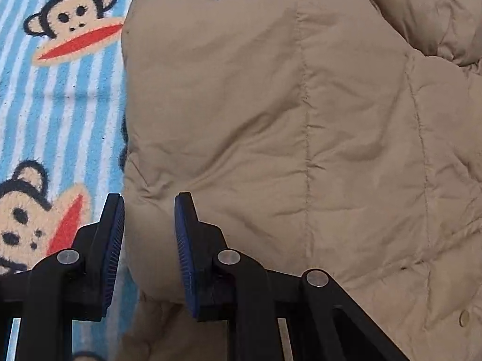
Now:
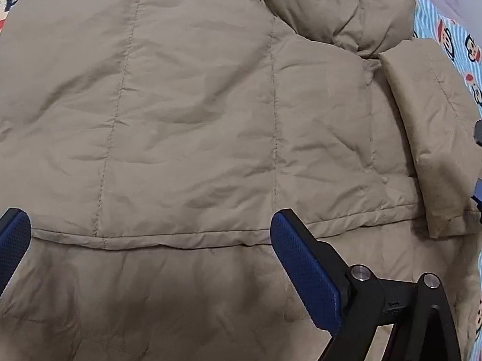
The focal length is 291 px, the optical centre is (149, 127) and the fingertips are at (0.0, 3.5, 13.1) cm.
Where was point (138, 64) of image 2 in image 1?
[318, 95]
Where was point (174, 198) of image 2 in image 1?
[369, 241]
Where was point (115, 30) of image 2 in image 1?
[285, 54]
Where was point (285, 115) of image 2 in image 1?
[429, 139]
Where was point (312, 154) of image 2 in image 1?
[446, 174]
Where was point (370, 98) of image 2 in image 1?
[473, 111]
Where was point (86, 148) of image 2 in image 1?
[284, 201]
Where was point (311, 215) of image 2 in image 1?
[448, 231]
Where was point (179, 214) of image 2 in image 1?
[375, 254]
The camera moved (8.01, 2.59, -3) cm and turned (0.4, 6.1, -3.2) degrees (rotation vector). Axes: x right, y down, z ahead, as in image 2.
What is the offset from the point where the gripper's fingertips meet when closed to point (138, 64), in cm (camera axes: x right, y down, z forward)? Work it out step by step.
Same point in image 1: (318, 95)
Lens distortion: too large to triangulate
Depth ≈ 16.8 cm
Right of the camera = (x − centre x) × depth ÷ focal length = (138 − 149) × 16.8 ÷ 291 = -0.6 cm
Down from the camera = (y − centre y) × depth ÷ focal length = (64 − 127) × 16.8 ÷ 291 = -3.6 cm
From the fingertips = (right, down, depth) − fingertips = (-0.6, -3.6, 16.8) − (0.0, 3.5, 13.1) = (-0.6, -7.1, 3.7) cm
Is that point where the fingertips would close? no
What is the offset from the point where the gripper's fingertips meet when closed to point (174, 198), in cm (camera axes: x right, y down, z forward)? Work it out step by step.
Same point in image 1: (369, 241)
Lens distortion: too large to triangulate
Depth ≈ 14.6 cm
Right of the camera = (x − centre x) × depth ÷ focal length = (174 − 149) × 14.6 ÷ 291 = 1.3 cm
Down from the camera = (y − centre y) × depth ÷ focal length = (198 − 127) × 14.6 ÷ 291 = 3.6 cm
From the fingertips = (right, down, depth) − fingertips = (1.3, 3.6, 14.6) − (0.0, 3.5, 13.1) = (1.3, 0.1, 1.5) cm
Is that point where the fingertips would close? maybe
